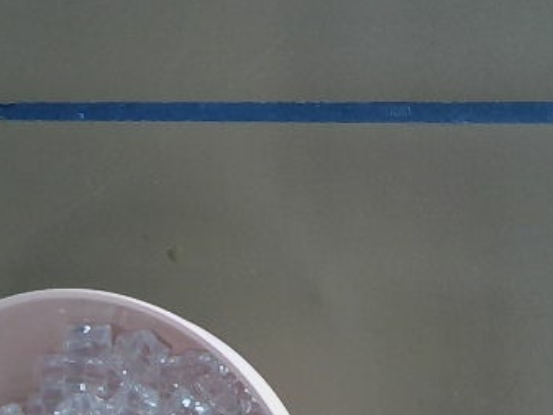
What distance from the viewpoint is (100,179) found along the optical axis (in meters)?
0.405

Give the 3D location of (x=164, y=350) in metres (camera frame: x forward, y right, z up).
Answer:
(0.341, -0.050, -0.064)

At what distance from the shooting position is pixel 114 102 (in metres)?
0.407

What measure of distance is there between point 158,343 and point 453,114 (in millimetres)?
174

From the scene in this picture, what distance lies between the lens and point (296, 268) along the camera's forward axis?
372 millimetres

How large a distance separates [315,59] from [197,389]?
0.169 m

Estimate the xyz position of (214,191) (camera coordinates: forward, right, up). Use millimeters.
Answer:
(388, -32, 8)

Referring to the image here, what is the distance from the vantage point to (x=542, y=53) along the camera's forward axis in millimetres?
350

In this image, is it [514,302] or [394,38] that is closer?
[514,302]

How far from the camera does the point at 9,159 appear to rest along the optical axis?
42.1 cm

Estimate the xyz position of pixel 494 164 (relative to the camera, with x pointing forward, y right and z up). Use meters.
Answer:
(0.351, 0.102, 0.020)

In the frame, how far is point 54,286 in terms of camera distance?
40.7 cm

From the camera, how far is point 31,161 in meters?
0.417

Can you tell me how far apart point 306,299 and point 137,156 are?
117 mm

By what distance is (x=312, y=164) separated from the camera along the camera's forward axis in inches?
14.77

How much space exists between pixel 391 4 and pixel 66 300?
0.207 meters

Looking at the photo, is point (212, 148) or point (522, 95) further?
point (212, 148)

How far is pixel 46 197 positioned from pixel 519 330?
0.252 meters

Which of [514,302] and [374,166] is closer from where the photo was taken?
[514,302]

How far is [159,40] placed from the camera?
403 millimetres

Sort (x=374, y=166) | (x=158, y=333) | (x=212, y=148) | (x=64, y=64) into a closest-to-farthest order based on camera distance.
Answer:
(x=158, y=333) < (x=374, y=166) < (x=212, y=148) < (x=64, y=64)

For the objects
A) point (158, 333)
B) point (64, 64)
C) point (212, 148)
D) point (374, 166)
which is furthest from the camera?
point (64, 64)

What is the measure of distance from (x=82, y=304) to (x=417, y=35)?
0.656 feet
